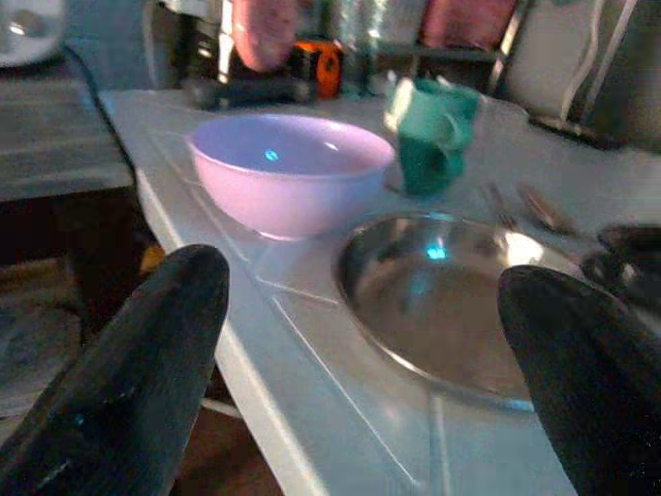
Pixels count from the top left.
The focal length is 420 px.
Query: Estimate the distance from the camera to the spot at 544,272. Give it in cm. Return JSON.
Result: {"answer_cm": 9.0}
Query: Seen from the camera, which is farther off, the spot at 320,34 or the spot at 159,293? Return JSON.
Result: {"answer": "spot at 320,34"}
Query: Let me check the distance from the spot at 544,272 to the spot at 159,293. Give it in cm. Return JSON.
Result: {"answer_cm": 7.8}
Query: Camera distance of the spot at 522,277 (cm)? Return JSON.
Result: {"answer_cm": 9.2}
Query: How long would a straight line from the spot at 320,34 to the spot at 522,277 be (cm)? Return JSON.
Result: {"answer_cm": 80.7}
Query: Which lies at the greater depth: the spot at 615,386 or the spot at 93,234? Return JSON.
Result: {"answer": "spot at 93,234"}
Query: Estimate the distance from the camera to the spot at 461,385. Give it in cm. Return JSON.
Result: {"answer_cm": 18.0}
